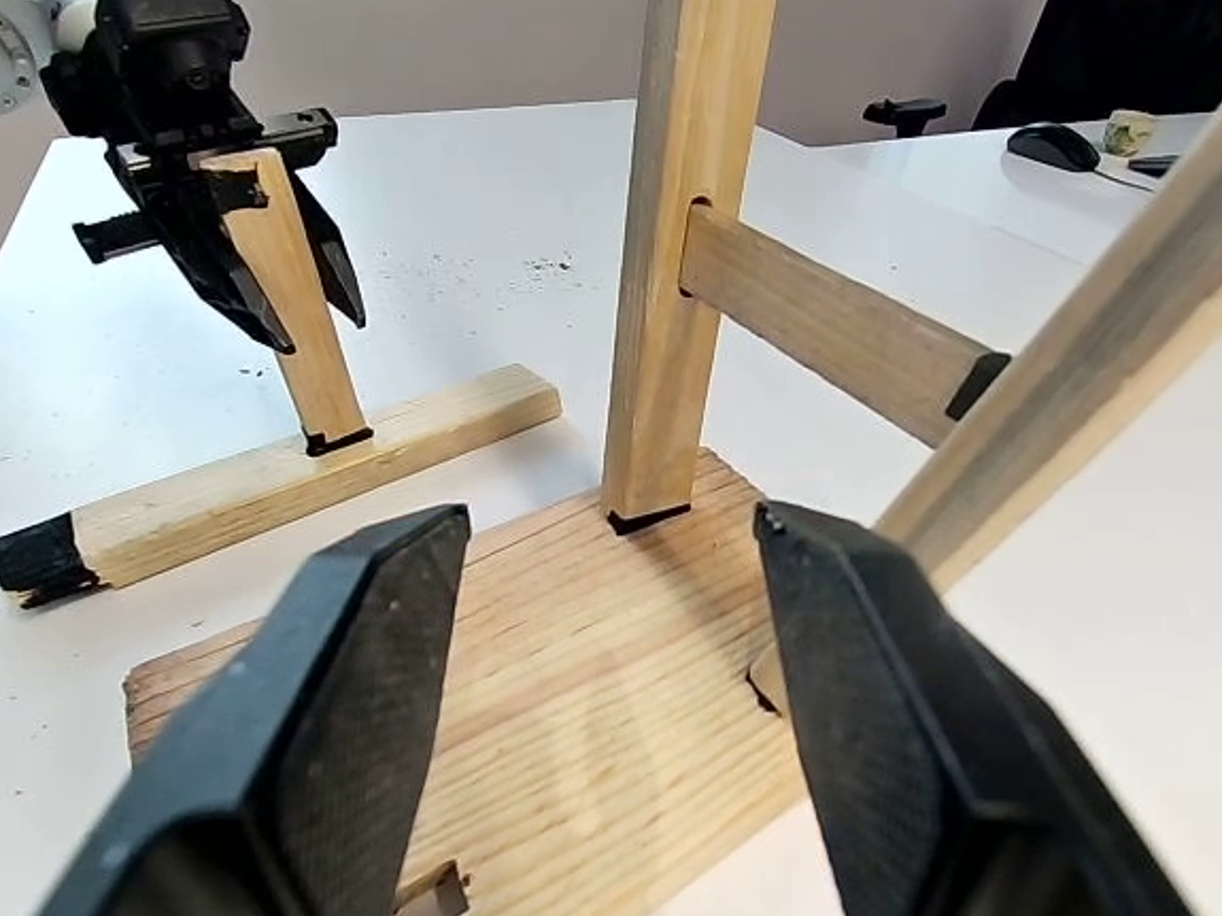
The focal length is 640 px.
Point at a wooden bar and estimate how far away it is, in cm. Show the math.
Position in the image: (870, 345)
Endpoints: (800, 362), (844, 277)
Size in pixels = √((844 - 800)² + (362 - 277)²) = 96 px
Real size ≈ 2.4 cm
Distance from the camera = focal length · real size / size in pixels = 640 · 2.4 / 96 = 16.0 cm
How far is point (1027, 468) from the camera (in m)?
0.120
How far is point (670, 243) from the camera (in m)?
0.202
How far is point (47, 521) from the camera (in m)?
0.249
